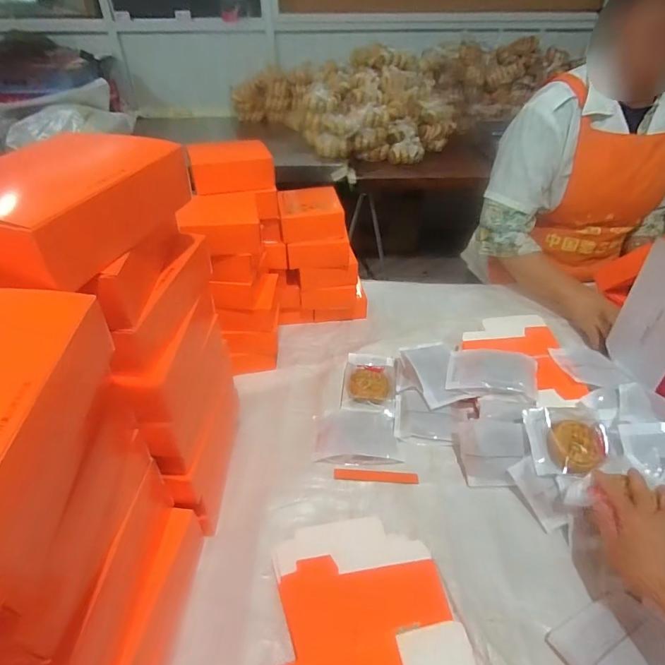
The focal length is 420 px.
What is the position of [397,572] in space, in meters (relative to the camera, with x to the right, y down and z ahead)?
(0.077, 0.283, 0.493)

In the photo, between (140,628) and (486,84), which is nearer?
(140,628)

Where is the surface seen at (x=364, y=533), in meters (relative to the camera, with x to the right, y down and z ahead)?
(0.041, 0.255, 0.532)

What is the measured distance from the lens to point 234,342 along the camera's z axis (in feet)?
2.12

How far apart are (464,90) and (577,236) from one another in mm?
1451

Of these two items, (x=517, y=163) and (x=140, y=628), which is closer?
(x=140, y=628)

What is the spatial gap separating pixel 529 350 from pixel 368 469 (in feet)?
1.17

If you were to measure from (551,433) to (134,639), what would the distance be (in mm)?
534

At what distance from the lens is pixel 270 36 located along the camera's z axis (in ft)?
6.88

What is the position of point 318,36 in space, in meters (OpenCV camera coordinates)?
(-0.072, -1.541, 2.175)

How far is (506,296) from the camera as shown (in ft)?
3.10

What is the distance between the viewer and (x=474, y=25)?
210.8cm

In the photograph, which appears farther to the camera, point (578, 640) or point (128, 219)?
point (578, 640)

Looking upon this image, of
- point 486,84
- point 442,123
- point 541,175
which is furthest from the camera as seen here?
point 486,84

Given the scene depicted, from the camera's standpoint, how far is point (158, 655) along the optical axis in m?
0.41

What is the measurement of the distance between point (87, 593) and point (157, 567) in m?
0.13

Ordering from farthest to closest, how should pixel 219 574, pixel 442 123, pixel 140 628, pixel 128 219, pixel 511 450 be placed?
pixel 442 123, pixel 511 450, pixel 219 574, pixel 140 628, pixel 128 219

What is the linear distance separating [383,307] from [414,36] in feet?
6.56

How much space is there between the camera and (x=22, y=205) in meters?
0.34

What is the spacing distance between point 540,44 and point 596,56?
1.67 m

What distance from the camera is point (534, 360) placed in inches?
27.51

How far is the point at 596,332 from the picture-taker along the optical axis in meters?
0.81

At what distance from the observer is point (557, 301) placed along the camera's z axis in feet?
2.88
